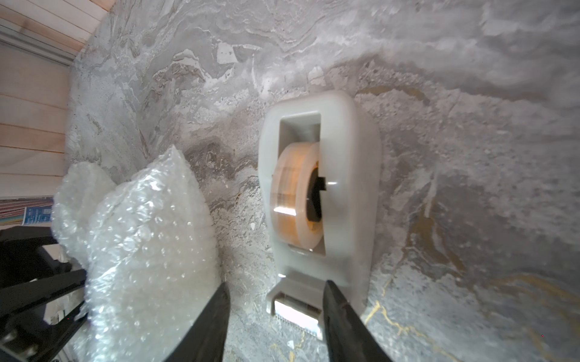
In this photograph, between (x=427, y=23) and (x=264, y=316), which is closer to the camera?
(x=427, y=23)

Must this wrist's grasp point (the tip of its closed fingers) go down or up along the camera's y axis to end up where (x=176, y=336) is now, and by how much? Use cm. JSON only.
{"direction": "down", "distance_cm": 5.3}

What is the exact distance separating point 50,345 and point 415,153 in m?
0.269

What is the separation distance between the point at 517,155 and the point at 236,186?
0.181 meters

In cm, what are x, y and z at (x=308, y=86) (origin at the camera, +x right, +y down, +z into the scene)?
(2.3, -6.5, 15.5)

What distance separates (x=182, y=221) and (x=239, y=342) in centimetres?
12.5

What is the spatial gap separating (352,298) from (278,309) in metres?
0.039

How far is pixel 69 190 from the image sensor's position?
150 millimetres

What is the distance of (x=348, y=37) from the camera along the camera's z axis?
5.47 inches

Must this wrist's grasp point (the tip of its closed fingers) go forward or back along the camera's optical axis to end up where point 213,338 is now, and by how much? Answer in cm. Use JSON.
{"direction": "back", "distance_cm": 2.4}

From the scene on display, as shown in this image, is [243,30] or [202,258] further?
[243,30]

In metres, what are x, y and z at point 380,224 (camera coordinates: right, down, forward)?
(0.062, 0.026, 0.123)

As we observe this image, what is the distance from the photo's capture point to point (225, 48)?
0.211 metres

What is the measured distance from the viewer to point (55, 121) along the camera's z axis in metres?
0.594

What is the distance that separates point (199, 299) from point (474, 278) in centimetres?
17.3

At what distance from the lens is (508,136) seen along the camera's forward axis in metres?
0.095

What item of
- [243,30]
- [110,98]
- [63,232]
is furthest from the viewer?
[110,98]

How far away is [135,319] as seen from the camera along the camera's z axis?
12.5cm

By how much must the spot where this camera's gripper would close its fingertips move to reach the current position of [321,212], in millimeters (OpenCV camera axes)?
(19, -36, -1)

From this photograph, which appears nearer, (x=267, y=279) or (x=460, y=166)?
(x=460, y=166)

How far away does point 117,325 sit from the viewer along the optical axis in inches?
4.70

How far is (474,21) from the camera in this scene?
0.338ft

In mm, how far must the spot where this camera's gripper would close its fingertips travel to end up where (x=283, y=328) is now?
86

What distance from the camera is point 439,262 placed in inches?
4.20

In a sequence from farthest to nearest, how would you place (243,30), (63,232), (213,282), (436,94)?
(243,30) → (213,282) → (63,232) → (436,94)

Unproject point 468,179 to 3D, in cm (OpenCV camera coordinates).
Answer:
(9.6, 0.0, 10.2)
